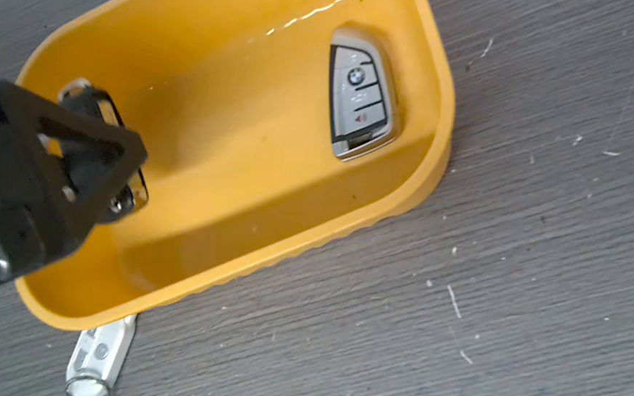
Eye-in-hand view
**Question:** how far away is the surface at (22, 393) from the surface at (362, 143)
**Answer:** ~28.0 centimeters.

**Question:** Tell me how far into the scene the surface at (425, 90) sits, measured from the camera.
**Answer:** ~26.9 centimeters.

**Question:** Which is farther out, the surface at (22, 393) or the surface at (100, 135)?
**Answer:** The surface at (22, 393).

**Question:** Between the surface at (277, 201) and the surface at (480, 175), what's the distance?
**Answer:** ~12.2 centimeters.

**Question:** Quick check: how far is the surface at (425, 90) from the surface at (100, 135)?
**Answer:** ~16.1 centimeters.

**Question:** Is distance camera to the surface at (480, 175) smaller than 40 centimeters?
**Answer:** Yep.

